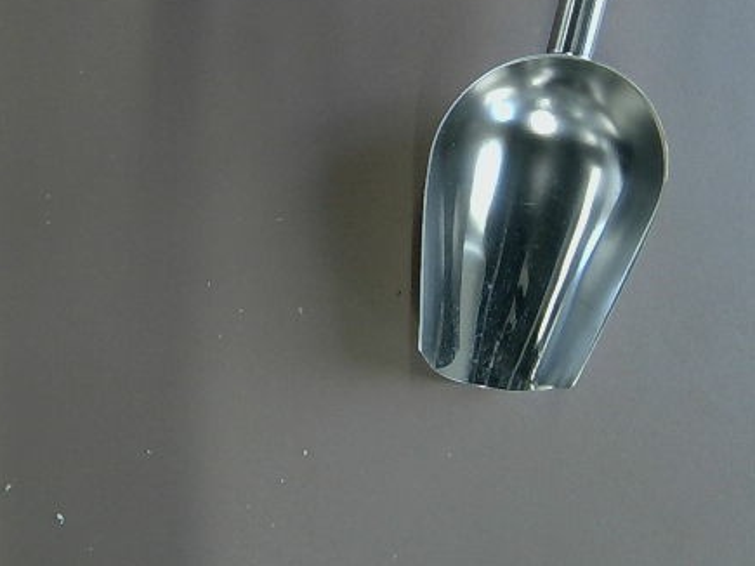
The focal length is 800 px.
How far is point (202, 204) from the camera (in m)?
0.36
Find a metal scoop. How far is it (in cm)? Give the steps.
Location: (549, 150)
Edges: (477, 80), (665, 142)
Apparent span = sqrt((665 - 477)^2 + (142 - 80)^2) = 198 px
Physical span ≈ 7.9 cm
Distance from the camera = focal length * physical span / apparent span = 800 * 7.9 / 198 = 31.9 cm
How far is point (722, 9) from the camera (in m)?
0.37
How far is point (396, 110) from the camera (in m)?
0.37
